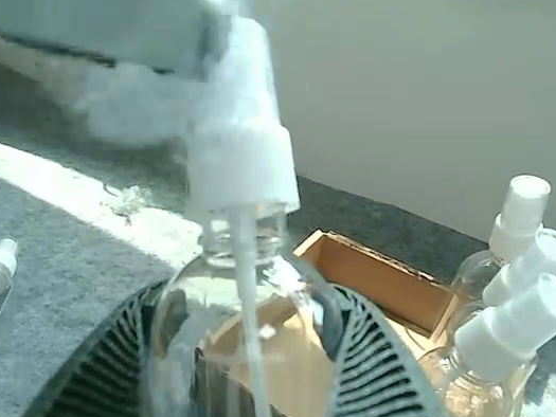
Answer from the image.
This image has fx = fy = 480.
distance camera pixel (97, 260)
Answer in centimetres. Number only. 35.4
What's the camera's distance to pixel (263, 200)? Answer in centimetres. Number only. 9.5
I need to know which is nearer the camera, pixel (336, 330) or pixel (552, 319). pixel (336, 330)
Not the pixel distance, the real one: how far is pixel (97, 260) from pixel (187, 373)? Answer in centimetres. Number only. 28.0
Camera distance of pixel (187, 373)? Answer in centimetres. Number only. 9.8
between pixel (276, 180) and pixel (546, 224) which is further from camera pixel (546, 224)
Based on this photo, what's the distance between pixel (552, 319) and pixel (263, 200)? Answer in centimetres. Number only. 12.3
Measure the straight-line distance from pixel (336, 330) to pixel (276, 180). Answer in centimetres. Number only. 3.5
